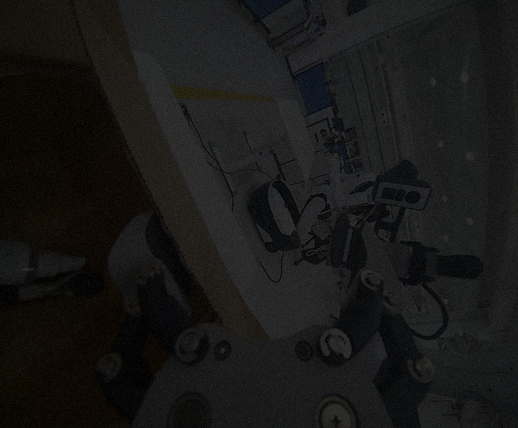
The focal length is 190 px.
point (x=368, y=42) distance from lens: 5.42 m
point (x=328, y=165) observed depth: 1.62 m
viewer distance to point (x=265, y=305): 1.81 m
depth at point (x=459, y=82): 4.89 m
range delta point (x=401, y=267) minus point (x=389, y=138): -6.77 m
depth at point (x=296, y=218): 2.10 m
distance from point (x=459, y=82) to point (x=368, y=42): 2.91 m
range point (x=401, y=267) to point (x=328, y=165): 1.54 m
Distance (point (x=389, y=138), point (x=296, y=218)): 7.11 m
